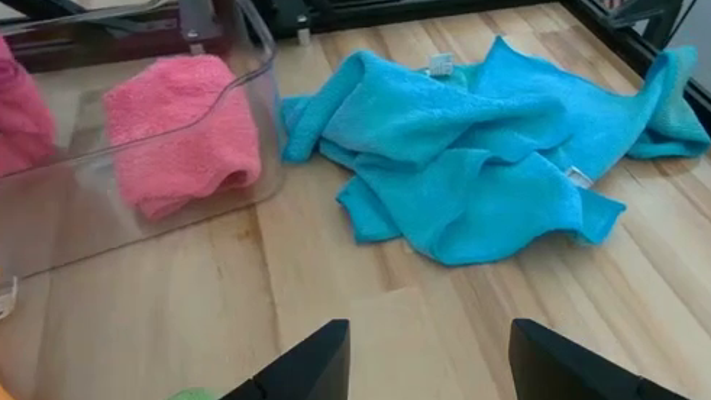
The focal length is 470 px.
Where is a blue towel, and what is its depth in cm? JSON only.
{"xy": [462, 144], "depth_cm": 33.4}
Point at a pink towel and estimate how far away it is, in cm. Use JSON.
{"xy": [199, 161], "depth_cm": 31.2}
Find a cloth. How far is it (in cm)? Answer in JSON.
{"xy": [186, 399], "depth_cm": 22.6}
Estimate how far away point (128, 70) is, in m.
0.450
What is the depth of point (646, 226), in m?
0.344
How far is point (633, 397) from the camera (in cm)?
6.9
